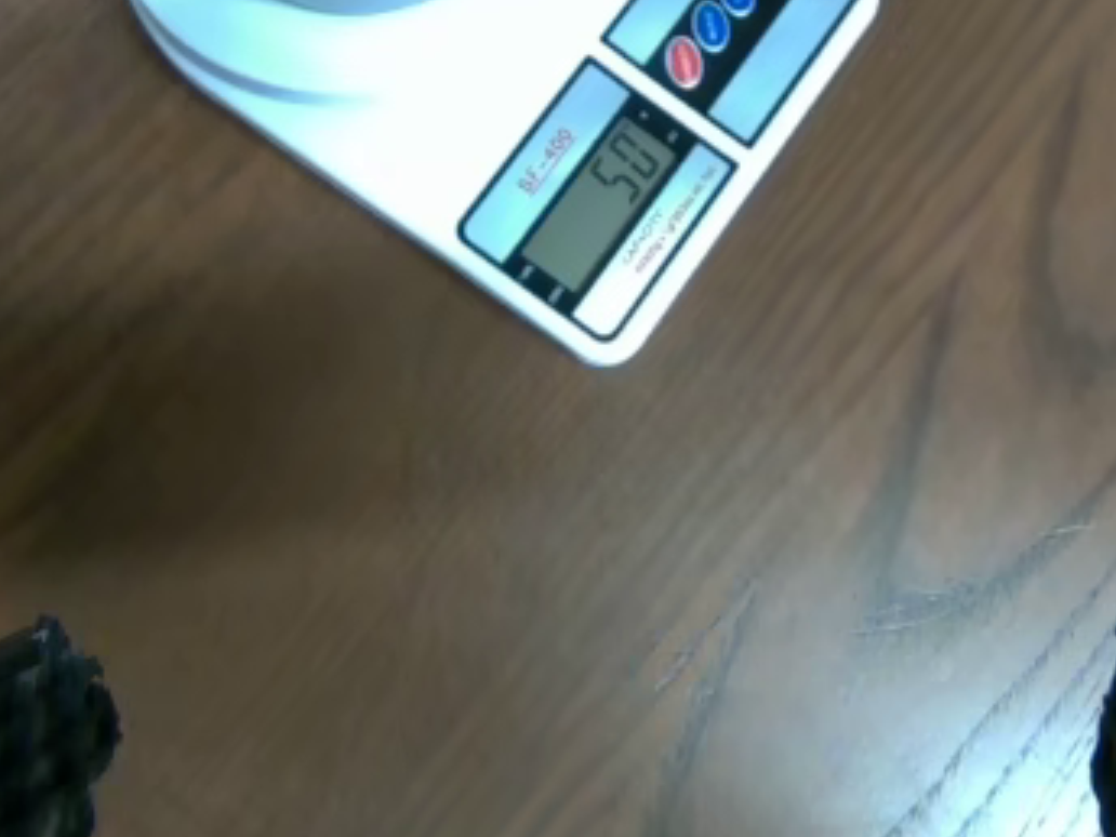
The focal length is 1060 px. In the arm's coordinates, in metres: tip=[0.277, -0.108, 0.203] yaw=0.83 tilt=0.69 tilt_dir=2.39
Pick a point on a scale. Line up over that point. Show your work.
Scale: at (556, 115)
Going straight down, the gripper lands at: (598, 624)
Offset right in the picture ≈ -0.013 m
Offset up in the picture ≈ 0.144 m
Picture right, in the arm's axes = (cos(yaw), sin(yaw)) = (cos(0.83), sin(0.83)) = (0.675, 0.738)
Picture up, in the arm's axes = (-sin(yaw), cos(yaw)) = (-0.738, 0.675)
Move = offset right * picture right + offset up * picture up = -0.013 * (0.675, 0.738) + 0.144 * (-0.738, 0.675) = (-0.115, 0.088) m
Goal = tip + move = (0.277, -0.108) + (-0.115, 0.088) = (0.162, -0.020) m
Distance to move = sqrt((-0.115)^2 + 0.088^2) = 0.145 m
Lined up before moving (within 0.02 m)? 0.145 >= 0.02, so no
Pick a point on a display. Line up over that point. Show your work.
Display: at (627, 167)
Going straight down, the gripper lands at: (598, 624)
Offset right in the picture ≈ 0.008 m
Offset up in the picture ≈ 0.129 m
Picture right, in the arm's axes = (cos(yaw), sin(yaw)) = (cos(0.83), sin(0.83)) = (0.675, 0.738)
Picture up, in the arm's axes = (-sin(yaw), cos(yaw)) = (-0.738, 0.675)
Move = offset right * picture right + offset up * picture up = 0.008 * (0.675, 0.738) + 0.129 * (-0.738, 0.675) = (-0.090, 0.093) m
Goal = tip + move = (0.277, -0.108) + (-0.090, 0.093) = (0.187, -0.015) m
Distance to move = sqrt((-0.090)^2 + 0.093^2) = 0.129 m
Lined up before moving (within 0.02 m)? 0.129 >= 0.02, so no
